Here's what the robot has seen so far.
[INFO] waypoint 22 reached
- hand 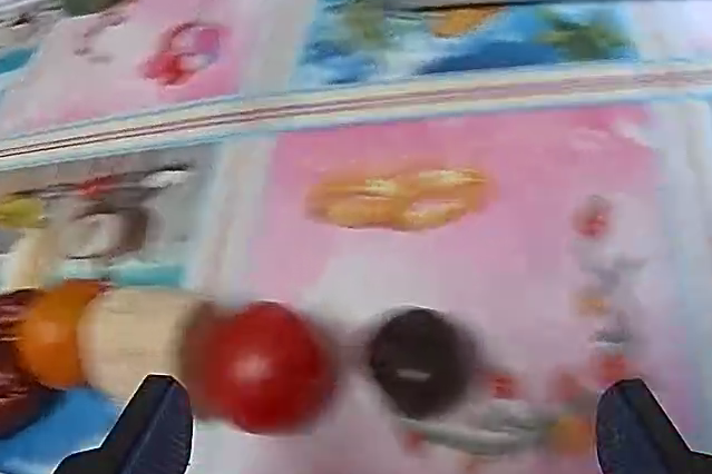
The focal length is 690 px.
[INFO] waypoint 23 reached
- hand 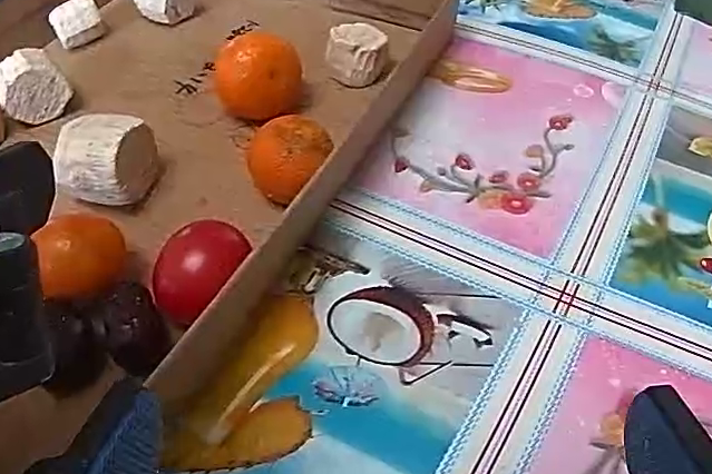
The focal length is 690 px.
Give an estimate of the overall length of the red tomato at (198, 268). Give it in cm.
3.3 cm.

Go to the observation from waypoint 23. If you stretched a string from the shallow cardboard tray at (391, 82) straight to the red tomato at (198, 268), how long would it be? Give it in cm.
10.6 cm.

